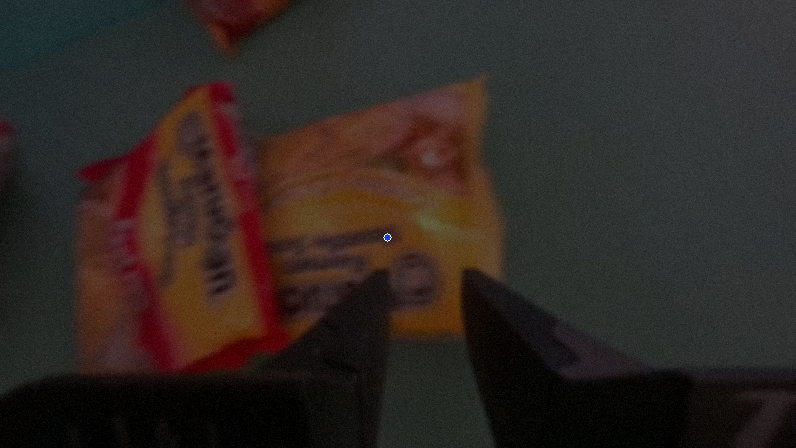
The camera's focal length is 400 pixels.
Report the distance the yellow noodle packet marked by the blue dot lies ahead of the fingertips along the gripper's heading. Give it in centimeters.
5.7
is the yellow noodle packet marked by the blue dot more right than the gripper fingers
No.
